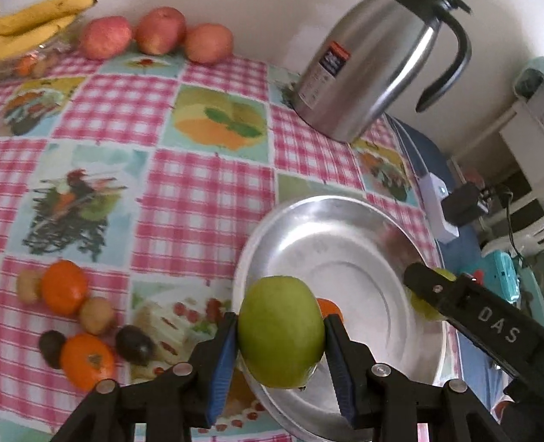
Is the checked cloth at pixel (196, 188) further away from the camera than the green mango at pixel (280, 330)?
Yes
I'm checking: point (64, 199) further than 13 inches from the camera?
No
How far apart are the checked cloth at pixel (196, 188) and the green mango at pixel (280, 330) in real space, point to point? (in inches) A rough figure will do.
Roughly 7 inches
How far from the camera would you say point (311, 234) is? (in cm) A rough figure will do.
Roughly 25 centimetres
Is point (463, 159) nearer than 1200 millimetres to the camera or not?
Yes
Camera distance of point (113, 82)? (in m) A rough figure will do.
Roughly 0.25 metres
